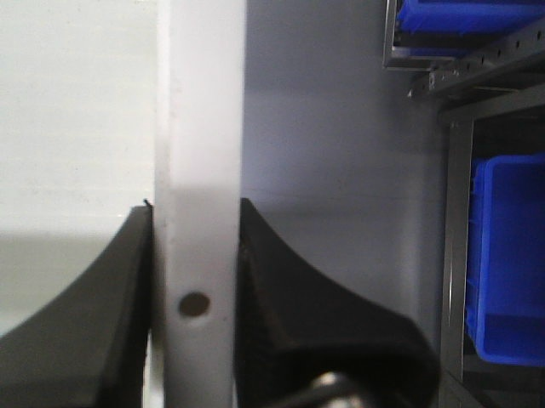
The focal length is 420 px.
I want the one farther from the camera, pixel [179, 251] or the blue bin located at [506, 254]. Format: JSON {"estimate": "blue bin located at [506, 254]"}
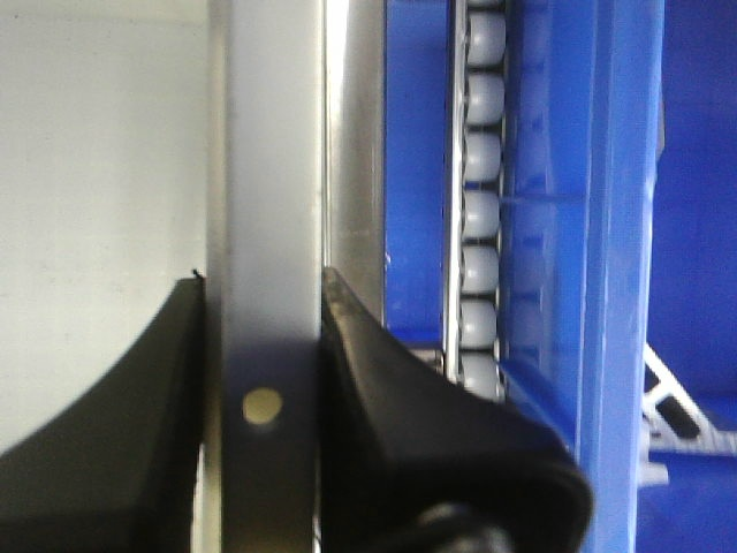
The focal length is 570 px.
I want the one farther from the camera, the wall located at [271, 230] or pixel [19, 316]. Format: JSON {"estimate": "pixel [19, 316]"}
